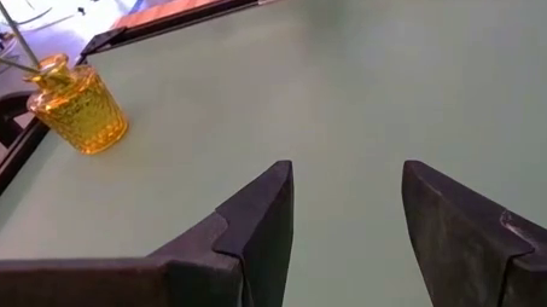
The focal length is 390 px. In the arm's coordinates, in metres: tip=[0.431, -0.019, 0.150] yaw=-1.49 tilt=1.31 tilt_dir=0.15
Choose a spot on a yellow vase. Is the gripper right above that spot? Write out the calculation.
Yellow vase: pixel (73, 104)
Where the gripper would land: below the picture
Offset right in the picture ≈ -0.275 m
Offset up in the picture ≈ 0.240 m
Picture right, in the arm's axes = (cos(yaw), sin(yaw)) = (cos(-1.49), sin(-1.49)) = (0.081, -0.997)
Picture up, in the arm's axes = (-sin(yaw), cos(yaw)) = (0.997, 0.081)
Move = offset right · picture right + offset up · picture up = -0.275 · (0.081, -0.997) + 0.240 · (0.997, 0.081) = (0.217, 0.294) m
Target = tip + move = (0.431, -0.019) + (0.217, 0.294) = (0.648, 0.275) m
Distance to move = √(0.217² + 0.294²) = 0.365 m
Lined up (within 0.02 m)? 0.365 ≥ 0.02, so no
